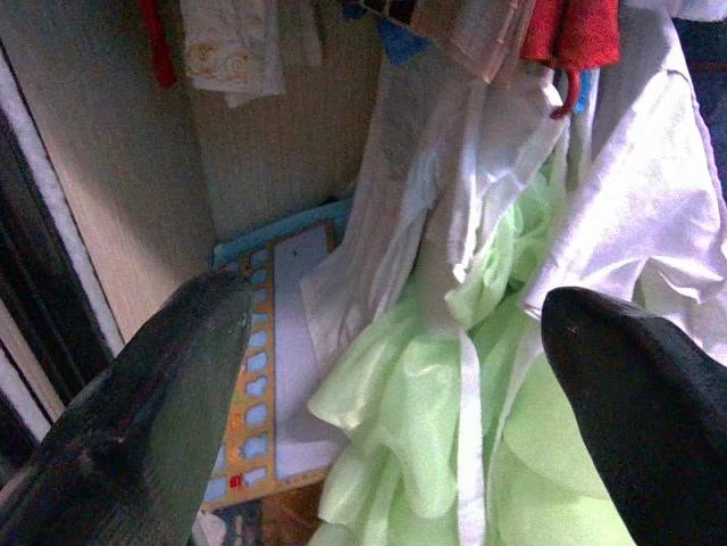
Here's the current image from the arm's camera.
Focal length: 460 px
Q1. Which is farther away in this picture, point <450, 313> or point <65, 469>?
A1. point <450, 313>

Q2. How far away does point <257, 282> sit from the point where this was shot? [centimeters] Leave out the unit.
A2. 67.6

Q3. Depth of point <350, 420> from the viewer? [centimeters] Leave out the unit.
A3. 41.0

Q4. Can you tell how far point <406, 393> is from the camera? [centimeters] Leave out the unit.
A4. 38.1

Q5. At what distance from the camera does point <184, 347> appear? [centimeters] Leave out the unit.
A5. 6.8

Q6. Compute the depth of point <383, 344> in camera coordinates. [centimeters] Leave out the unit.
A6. 40.7

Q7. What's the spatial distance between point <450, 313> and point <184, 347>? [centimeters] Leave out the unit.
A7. 30.2

